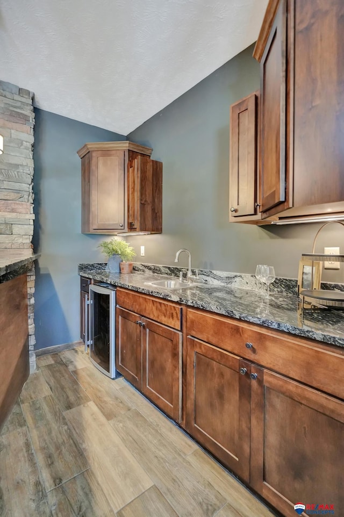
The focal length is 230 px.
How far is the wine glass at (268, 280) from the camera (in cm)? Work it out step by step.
Edge pixels: (267, 265), (267, 292)
True span ≈ 15.9 cm
Span in pixels = 292 − 265 = 27 px
Depth = focal length × true span / span in pixels = 230 × 15.9 / 27 = 135.4 cm
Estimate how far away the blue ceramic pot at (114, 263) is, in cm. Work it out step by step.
Edge pixels: (113, 254), (113, 273)
True span ≈ 22.9 cm
Span in pixels = 273 − 254 = 19 px
Depth = focal length × true span / span in pixels = 230 × 22.9 / 19 = 277.2 cm
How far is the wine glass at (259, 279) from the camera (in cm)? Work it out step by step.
Edge pixels: (261, 265), (261, 290)
True span ≈ 15.2 cm
Span in pixels = 290 − 265 = 25 px
Depth = focal length × true span / span in pixels = 230 × 15.2 / 25 = 139.8 cm
